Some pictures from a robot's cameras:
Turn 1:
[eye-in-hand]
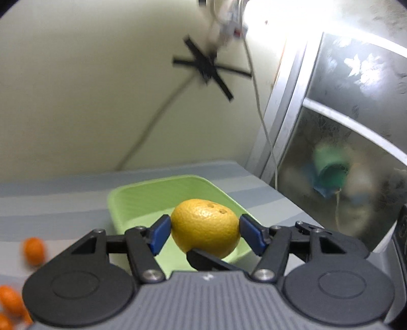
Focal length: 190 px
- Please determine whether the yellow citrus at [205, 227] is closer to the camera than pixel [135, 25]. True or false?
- True.
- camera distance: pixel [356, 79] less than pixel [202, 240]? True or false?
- False.
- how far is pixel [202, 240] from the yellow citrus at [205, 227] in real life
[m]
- Roughly 0.009 meters in a straight line.
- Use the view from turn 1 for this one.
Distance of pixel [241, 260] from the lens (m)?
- Pixel [241, 260] sits about 0.282 meters away.
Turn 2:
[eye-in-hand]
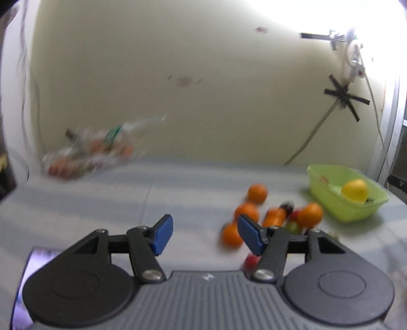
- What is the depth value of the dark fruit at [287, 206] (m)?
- 0.306 meters, roughly.
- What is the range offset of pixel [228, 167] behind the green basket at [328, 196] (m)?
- Close to 0.191 meters.
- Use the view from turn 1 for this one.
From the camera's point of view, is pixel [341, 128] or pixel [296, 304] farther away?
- Pixel [341, 128] sits farther back.
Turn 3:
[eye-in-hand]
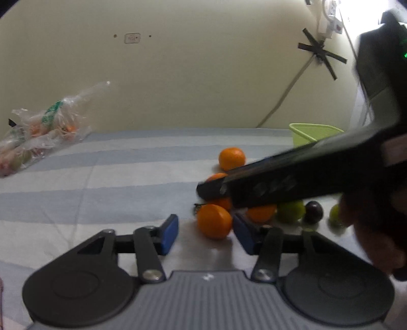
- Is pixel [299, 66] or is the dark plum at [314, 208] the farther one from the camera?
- Pixel [299, 66] is more distant.
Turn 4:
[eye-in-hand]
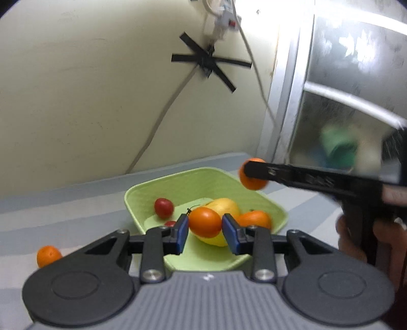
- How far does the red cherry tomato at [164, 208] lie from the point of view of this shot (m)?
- Maybe 0.261 meters.
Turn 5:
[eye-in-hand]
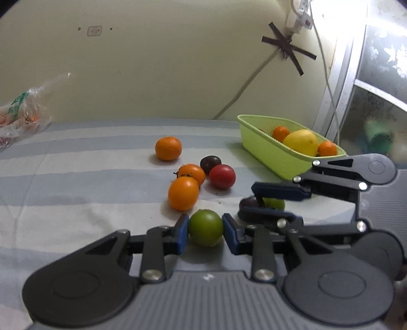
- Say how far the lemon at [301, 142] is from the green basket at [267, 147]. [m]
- About 0.066 meters.
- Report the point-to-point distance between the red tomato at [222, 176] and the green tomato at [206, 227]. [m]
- I'd say 0.091 meters.
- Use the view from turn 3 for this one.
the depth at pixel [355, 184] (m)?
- Its depth is about 0.062 meters.
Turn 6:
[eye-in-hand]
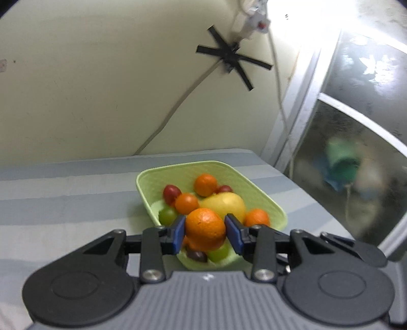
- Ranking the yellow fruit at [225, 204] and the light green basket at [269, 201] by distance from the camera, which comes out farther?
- That's the light green basket.
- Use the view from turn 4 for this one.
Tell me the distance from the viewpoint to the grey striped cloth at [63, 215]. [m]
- Looks like 0.242 meters.
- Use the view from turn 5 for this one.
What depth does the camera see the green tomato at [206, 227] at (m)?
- 0.137 meters from the camera.
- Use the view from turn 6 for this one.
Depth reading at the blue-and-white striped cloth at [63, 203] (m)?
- It's about 0.226 meters away.
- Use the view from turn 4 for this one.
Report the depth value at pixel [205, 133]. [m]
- Approximately 0.478 meters.
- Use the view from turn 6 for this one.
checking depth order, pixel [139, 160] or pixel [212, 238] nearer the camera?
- It looks like pixel [212, 238] is nearer.
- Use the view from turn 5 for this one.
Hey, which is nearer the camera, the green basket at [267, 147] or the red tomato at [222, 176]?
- The nearer one is the red tomato.
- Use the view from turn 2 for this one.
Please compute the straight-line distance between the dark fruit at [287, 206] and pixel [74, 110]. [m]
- roughly 0.600 meters
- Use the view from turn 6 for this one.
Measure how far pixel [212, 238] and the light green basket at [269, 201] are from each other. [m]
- ~0.172 meters
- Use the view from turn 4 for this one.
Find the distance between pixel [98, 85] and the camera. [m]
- Roughly 0.281 meters from the viewpoint.
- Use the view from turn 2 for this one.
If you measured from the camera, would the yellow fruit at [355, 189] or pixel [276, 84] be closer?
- The yellow fruit at [355, 189], it seems.
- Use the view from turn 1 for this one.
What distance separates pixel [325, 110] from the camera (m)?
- 0.454 meters, roughly.
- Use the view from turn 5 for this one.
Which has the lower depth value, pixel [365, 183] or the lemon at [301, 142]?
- Pretty sure it's pixel [365, 183].
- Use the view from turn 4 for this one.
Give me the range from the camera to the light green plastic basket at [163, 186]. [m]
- Roughly 0.283 meters.
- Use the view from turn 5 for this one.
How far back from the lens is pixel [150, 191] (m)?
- Looks like 0.202 meters.
